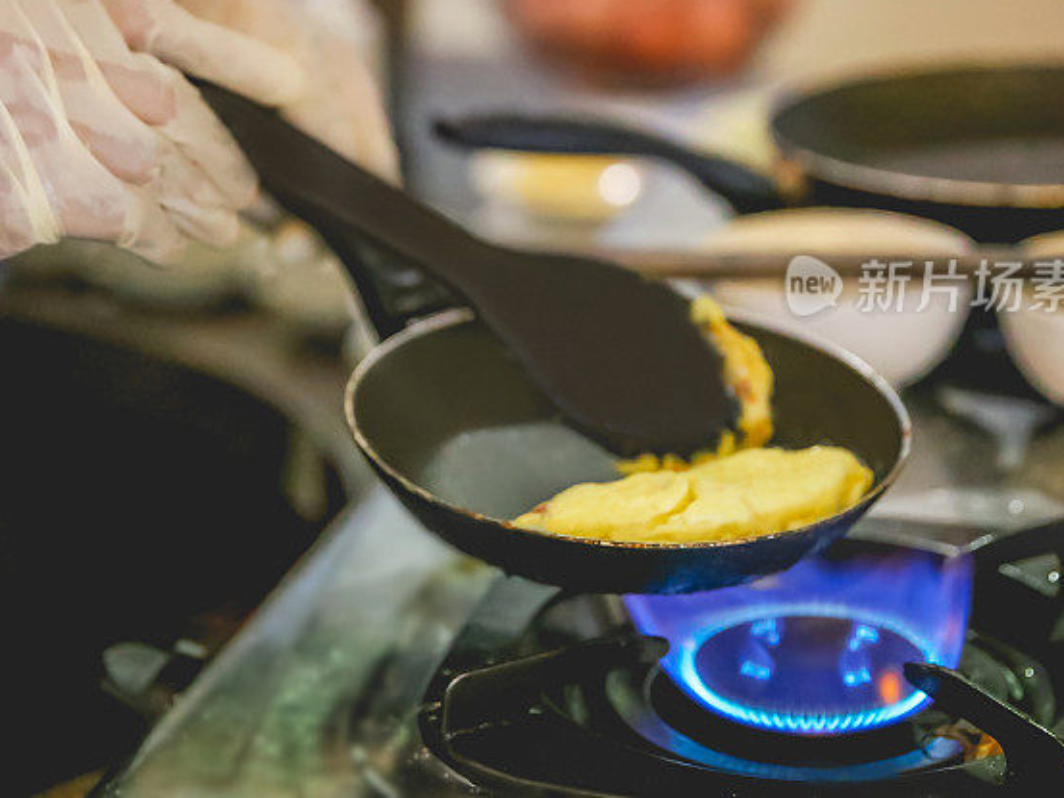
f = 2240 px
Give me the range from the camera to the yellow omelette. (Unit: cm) 79.2 cm
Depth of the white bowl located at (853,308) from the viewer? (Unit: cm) 91.0 cm
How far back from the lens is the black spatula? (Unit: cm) 83.2 cm
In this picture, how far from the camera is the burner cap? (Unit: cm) 73.4 cm
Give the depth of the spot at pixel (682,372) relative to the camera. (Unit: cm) 82.6 cm
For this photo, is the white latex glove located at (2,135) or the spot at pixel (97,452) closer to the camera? the white latex glove located at (2,135)
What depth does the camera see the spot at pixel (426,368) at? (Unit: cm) 85.3 cm
